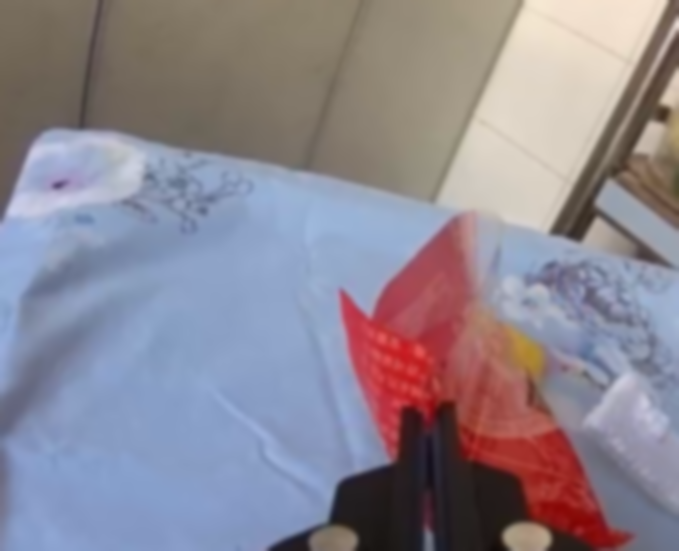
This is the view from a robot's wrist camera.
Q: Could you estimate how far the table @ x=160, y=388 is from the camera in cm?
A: 23.8cm.
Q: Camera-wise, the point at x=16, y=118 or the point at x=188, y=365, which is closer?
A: The point at x=188, y=365.
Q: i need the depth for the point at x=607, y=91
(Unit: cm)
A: 95.8cm.
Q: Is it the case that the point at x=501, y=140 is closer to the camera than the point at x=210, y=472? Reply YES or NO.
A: NO.
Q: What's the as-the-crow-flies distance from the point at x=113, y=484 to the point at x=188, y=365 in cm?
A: 6.9cm.
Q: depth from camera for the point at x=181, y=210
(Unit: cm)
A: 32.2cm.
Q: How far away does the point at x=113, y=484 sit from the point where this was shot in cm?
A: 19.7cm.
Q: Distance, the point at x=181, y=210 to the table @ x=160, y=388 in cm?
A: 11.7cm.
